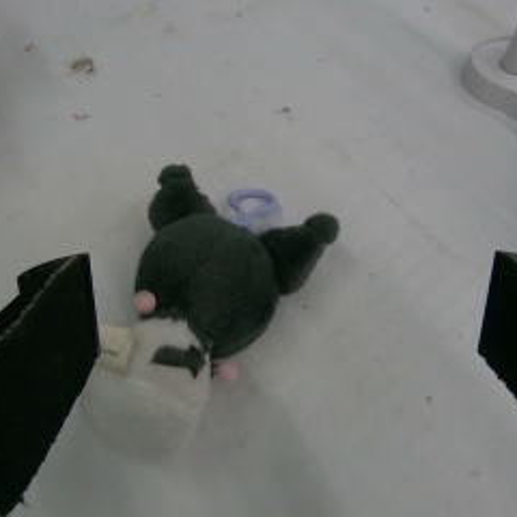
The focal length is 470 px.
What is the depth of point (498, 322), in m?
0.095
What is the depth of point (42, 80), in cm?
33.2
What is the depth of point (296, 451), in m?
0.195
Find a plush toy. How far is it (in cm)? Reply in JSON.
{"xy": [218, 272], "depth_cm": 18.4}
